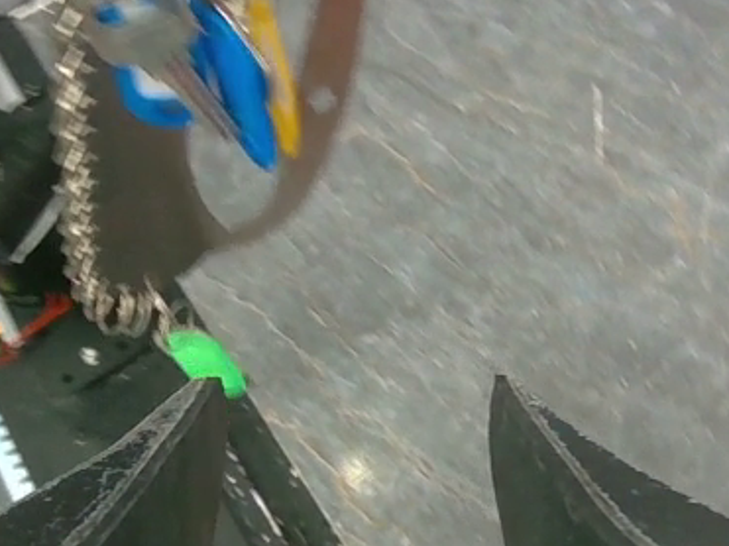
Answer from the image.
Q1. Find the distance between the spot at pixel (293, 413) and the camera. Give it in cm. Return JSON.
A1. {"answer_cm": 52.8}

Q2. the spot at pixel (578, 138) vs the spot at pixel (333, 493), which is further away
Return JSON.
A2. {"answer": "spot at pixel (578, 138)"}

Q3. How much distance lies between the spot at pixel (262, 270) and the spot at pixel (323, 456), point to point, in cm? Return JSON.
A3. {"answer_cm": 13.8}

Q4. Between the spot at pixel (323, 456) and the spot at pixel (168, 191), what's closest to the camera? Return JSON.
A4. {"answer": "spot at pixel (168, 191)"}

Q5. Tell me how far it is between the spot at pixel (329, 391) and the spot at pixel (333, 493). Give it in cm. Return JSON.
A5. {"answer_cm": 6.5}

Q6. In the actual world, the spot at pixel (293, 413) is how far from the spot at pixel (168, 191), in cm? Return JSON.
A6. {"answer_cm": 30.4}

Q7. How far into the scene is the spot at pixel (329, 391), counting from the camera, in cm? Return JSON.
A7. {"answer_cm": 53.2}

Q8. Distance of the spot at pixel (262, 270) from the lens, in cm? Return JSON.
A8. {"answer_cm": 57.8}

